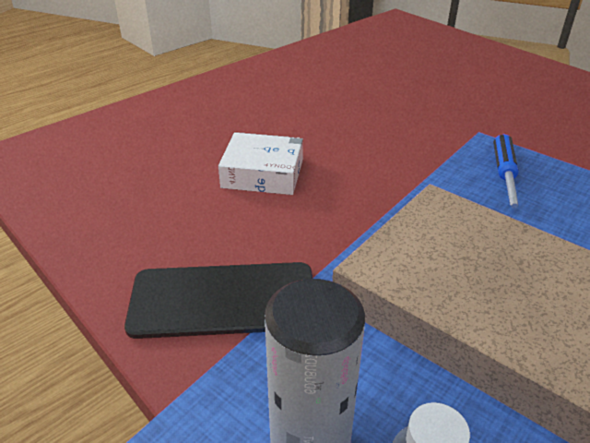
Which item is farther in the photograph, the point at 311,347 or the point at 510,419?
the point at 510,419

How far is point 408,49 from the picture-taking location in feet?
3.00

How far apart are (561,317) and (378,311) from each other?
134mm

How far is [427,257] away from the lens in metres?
0.47

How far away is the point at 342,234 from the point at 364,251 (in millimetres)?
80

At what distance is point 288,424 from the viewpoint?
32.4 cm

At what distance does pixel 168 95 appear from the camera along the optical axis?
78.4 centimetres

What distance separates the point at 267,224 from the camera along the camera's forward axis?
1.849 feet

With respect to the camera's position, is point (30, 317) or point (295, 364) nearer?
point (295, 364)

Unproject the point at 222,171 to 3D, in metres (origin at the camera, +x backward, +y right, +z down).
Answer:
(-0.597, -0.077, -0.053)

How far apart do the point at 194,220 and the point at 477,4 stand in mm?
2449

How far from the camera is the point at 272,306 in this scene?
0.975ft

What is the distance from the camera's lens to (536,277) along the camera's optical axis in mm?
450

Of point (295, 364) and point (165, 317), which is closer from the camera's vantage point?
point (295, 364)

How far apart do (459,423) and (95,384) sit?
130.7 centimetres

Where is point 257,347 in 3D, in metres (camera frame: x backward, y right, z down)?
(-0.444, -0.029, 0.099)

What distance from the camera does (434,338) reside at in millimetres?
417
